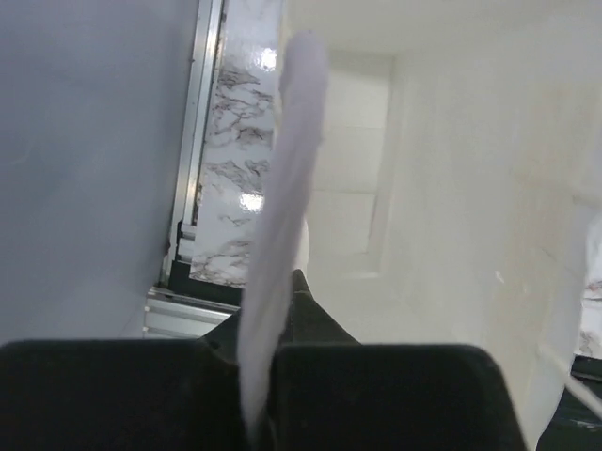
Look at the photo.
the spot at pixel (202, 133) z distance from camera	15.4 inches
the spot at pixel (79, 72) distance to camera	8.2 inches
camera range to the spot at pixel (127, 155)	11.5 inches
